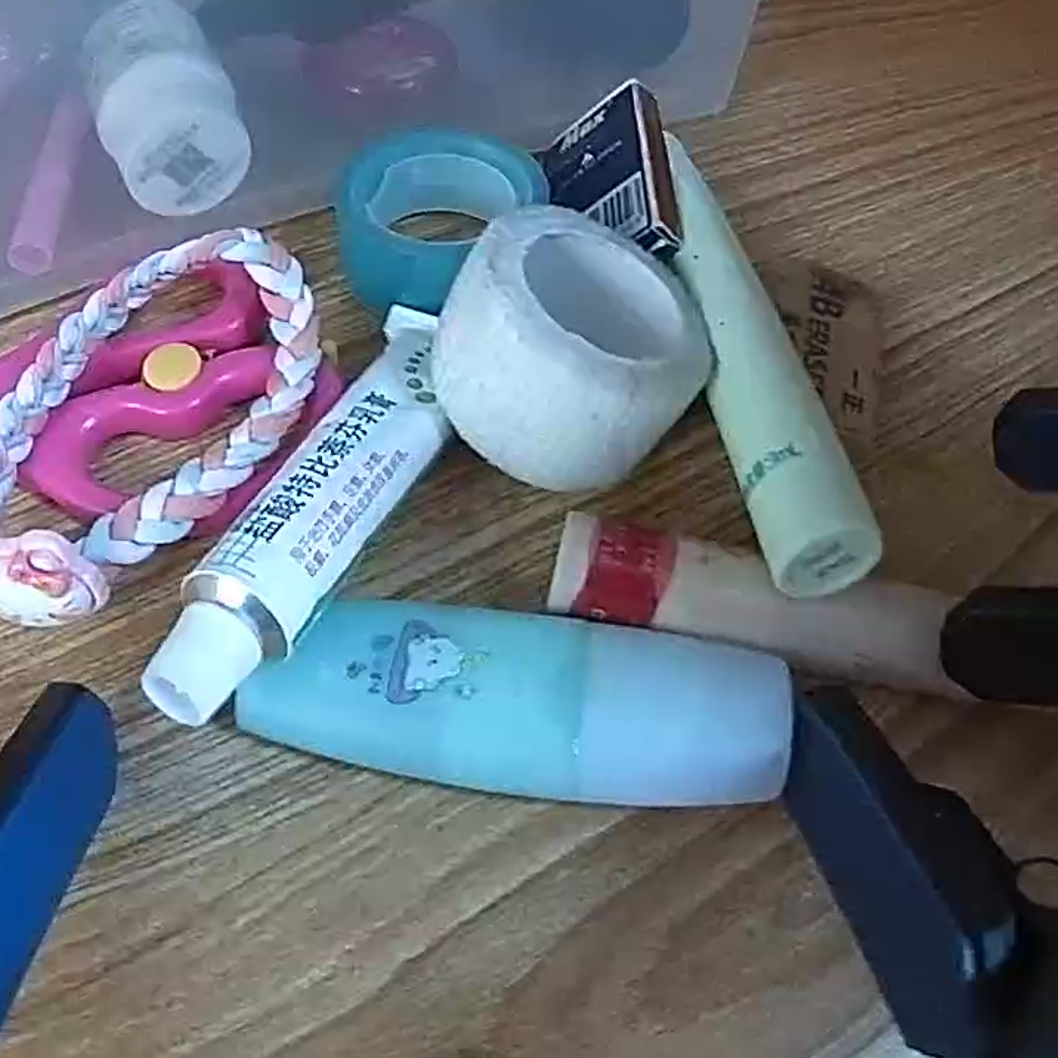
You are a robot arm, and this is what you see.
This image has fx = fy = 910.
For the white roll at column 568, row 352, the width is 4 cm.
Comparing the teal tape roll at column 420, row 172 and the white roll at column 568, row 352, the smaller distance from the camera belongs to the white roll.
